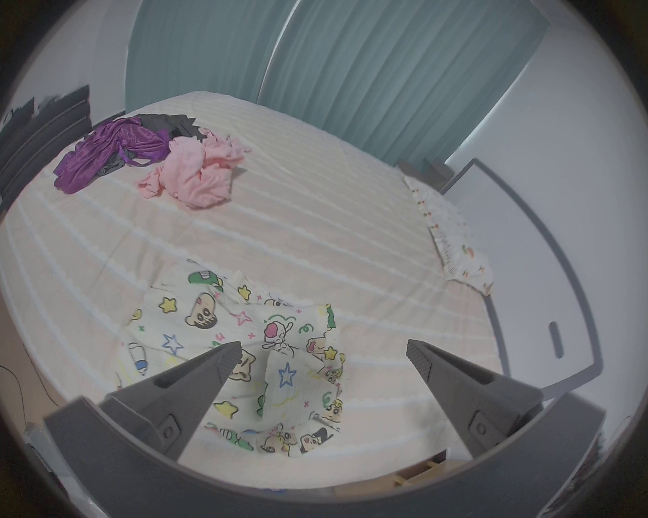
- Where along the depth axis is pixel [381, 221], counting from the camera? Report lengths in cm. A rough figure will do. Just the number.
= 59
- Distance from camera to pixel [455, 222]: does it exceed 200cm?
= No
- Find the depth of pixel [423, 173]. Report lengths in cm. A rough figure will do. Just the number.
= 144
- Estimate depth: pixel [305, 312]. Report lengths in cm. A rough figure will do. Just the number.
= 25
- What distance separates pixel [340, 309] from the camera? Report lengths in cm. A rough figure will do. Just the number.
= 33
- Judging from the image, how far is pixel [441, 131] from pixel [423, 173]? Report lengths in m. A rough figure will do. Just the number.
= 0.44
